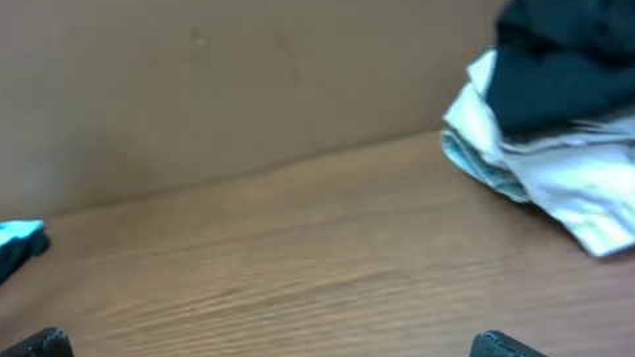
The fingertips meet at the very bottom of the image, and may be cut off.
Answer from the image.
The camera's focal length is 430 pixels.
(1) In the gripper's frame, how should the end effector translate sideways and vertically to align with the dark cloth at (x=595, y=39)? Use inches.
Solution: Move 9.3 in to the right and 1.9 in up.
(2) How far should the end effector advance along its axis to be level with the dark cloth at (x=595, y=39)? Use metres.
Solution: About 0.259 m.
